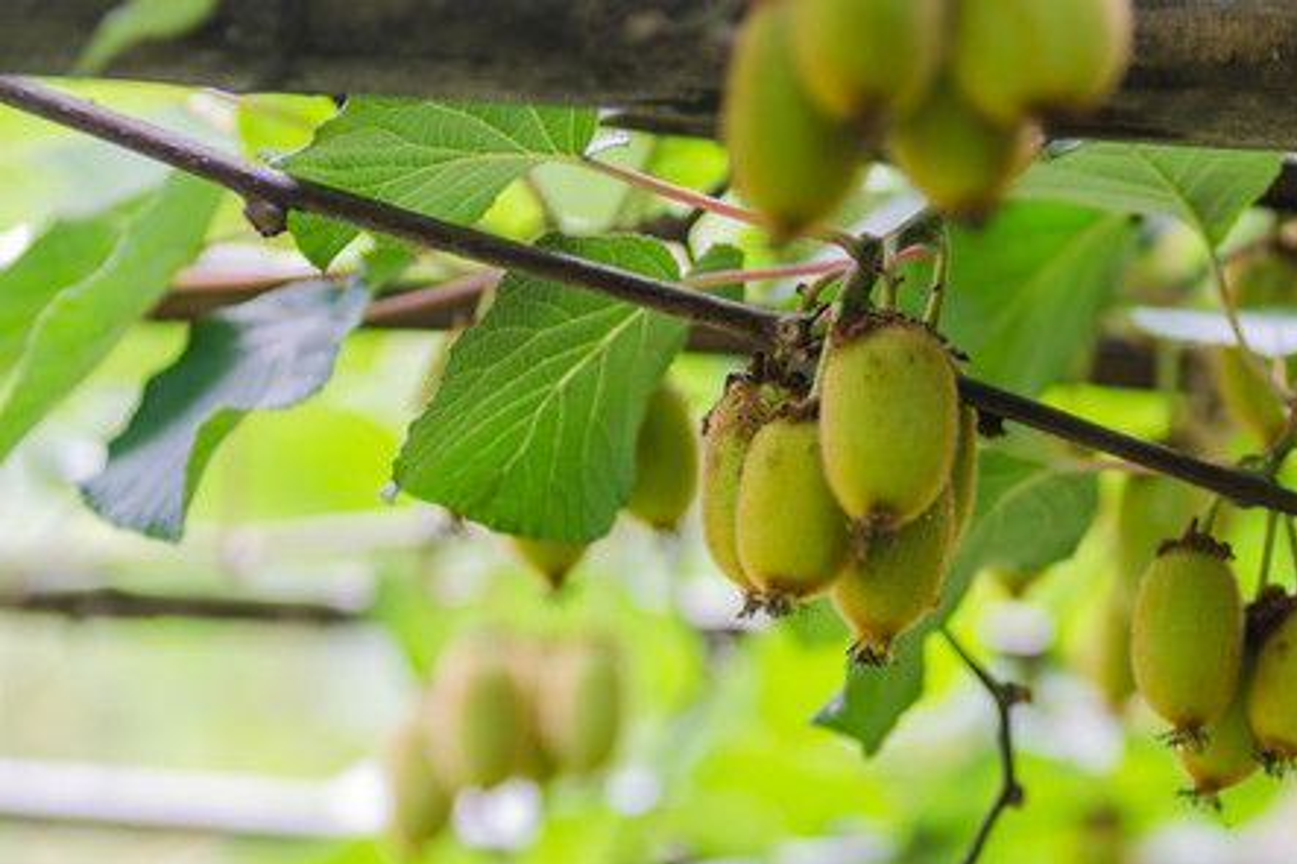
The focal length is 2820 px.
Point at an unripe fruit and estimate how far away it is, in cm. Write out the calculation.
Pixel: (888, 420)
Edges: (885, 311), (885, 534)
Size in the image = 534 - 311 = 223 px
Real size ~ 5.1 cm
Distance = focal length * real size / size in the image = 2820 * 5.1 / 223 = 64.5 cm
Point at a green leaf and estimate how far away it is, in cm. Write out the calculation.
Pixel: (428, 159)
Edges: (288, 218), (595, 121)
Size in the image = sqrt((595 - 288)**2 + (218 - 121)**2) = 322 px
Real size ~ 9.0 cm
Distance = focal length * real size / size in the image = 2820 * 9.0 / 322 = 78.8 cm
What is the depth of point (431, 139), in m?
0.78
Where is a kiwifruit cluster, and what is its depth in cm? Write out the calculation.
Pixel: (844, 481)
Edges: (786, 613), (903, 314)
Size in the image = sqrt((903 - 786)**2 + (613 - 314)**2) = 321 px
Real size ~ 7.6 cm
Distance = focal length * real size / size in the image = 2820 * 7.6 / 321 = 66.8 cm
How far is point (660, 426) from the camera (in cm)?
88.3
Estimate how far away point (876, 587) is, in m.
0.68
